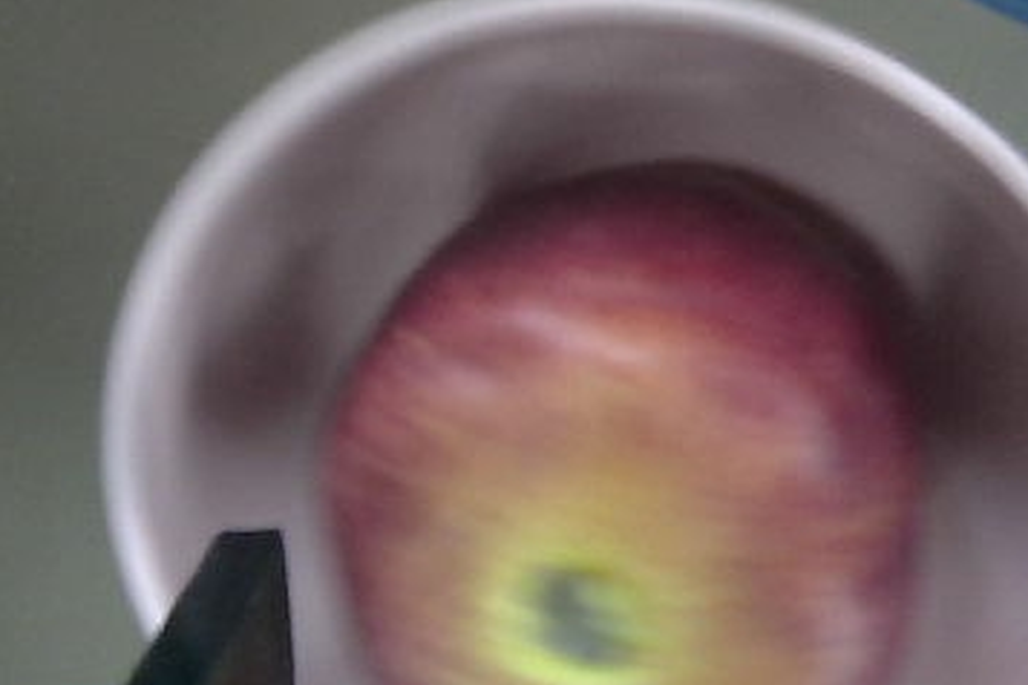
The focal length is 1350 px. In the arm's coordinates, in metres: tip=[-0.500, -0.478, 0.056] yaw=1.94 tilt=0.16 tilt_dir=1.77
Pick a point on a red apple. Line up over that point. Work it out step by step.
Red apple: pixel (620, 450)
Spot straight below the gripper: (678, 551)
Error right in the image: about -0.007 m
Error up in the image: about 0.012 m
Image right, in the arm's axes = (cos(yaw), sin(yaw)) = (cos(1.94), sin(1.94)) = (-0.361, 0.933)
Image up, in the arm's axes = (-sin(yaw), cos(yaw)) = (-0.933, -0.361)
Move = error right * image right + error up * image up = -0.007 * (-0.361, 0.933) + 0.012 * (-0.933, -0.361) = (-0.009, -0.011) m
Goal = tip + move = (-0.500, -0.478) + (-0.009, -0.011) = (-0.509, -0.489) m
Length of the move = sqrt((-0.009)^2 + (-0.011)^2) = 0.014 m
Already lined up (within 0.02 m)? 0.014 < 0.02, so yes
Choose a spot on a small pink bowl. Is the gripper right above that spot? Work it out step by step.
Small pink bowl: pixel (473, 93)
Spot straight below the gripper: (678, 551)
Error right in the image: about -0.020 m
Error up in the image: about 0.051 m
Image right, in the arm's axes = (cos(yaw), sin(yaw)) = (cos(1.94), sin(1.94)) = (-0.361, 0.933)
Image up, in the arm's axes = (-sin(yaw), cos(yaw)) = (-0.933, -0.361)
Move = error right * image right + error up * image up = -0.020 * (-0.361, 0.933) + 0.051 * (-0.933, -0.361) = (-0.040, -0.037) m
Goal = tip + move = (-0.500, -0.478) + (-0.040, -0.037) = (-0.540, -0.515) m
Length of the move = sqrt((-0.040)^2 + (-0.037)^2) = 0.054 m
Lined up (within 0.02 m)? 0.054 >= 0.02, so no
